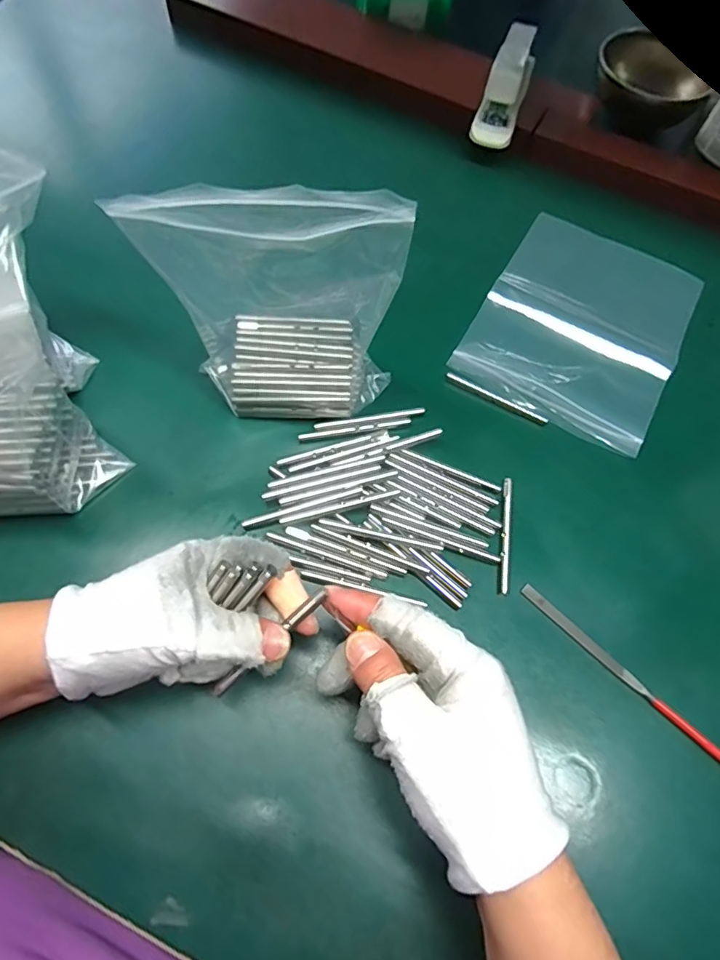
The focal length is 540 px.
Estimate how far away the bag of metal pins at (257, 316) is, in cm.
31.4
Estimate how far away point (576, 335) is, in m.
0.420
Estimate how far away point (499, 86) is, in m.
0.458
